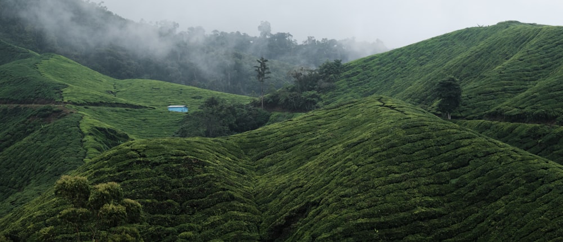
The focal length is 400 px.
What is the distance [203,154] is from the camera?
49781mm

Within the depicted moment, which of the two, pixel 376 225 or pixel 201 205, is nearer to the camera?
pixel 376 225

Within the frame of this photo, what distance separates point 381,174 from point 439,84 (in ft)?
132

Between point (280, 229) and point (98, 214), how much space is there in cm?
1668

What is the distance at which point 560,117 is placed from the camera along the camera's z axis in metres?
55.5

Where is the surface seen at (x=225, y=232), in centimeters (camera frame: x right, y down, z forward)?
(-497, 989, 3588)

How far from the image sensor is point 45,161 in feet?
232

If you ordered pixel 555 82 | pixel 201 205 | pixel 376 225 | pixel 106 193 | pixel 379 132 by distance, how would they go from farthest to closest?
1. pixel 555 82
2. pixel 379 132
3. pixel 201 205
4. pixel 376 225
5. pixel 106 193

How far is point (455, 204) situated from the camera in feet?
109

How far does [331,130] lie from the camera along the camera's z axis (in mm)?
58812

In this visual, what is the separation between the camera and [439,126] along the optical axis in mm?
45094

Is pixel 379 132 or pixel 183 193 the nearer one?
pixel 183 193

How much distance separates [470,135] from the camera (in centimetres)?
4275

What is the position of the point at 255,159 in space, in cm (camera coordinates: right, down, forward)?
(-366, 535, 5650)

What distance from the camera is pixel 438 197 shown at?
3422 cm

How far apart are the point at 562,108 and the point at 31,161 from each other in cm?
8660

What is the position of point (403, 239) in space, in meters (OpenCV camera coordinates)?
(9.14, 8.86, 30.31)

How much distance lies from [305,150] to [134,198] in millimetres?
23412

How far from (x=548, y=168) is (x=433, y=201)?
1053cm

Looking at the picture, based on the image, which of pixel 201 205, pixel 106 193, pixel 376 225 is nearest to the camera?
pixel 106 193

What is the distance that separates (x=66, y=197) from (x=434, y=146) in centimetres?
3340

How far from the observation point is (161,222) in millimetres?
35594

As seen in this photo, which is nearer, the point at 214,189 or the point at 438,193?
the point at 438,193
